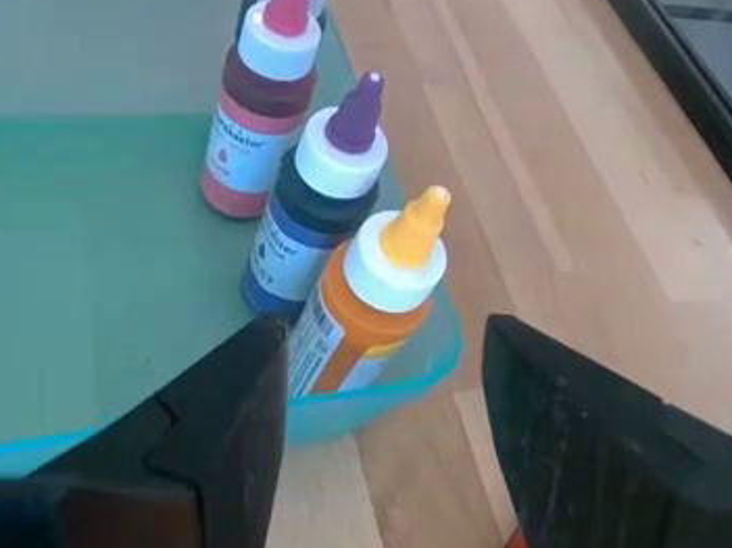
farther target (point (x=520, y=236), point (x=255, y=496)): point (x=520, y=236)
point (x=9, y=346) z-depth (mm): 238
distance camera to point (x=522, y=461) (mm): 93
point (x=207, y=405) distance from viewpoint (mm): 72
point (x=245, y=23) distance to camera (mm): 231
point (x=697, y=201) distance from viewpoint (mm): 417
